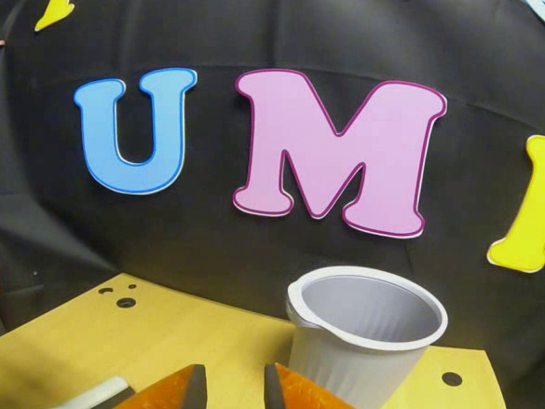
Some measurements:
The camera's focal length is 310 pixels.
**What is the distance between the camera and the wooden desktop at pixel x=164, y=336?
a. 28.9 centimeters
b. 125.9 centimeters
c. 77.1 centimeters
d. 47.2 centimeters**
d. 47.2 centimeters

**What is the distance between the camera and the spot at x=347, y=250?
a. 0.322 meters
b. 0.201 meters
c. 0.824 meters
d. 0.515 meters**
d. 0.515 meters

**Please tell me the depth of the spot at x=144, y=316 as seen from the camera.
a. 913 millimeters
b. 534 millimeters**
b. 534 millimeters

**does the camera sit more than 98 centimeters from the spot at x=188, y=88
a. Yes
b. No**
b. No

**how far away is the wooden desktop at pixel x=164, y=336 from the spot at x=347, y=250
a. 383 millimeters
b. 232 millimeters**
a. 383 millimeters

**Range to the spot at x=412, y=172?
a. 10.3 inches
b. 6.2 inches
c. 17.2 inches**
c. 17.2 inches

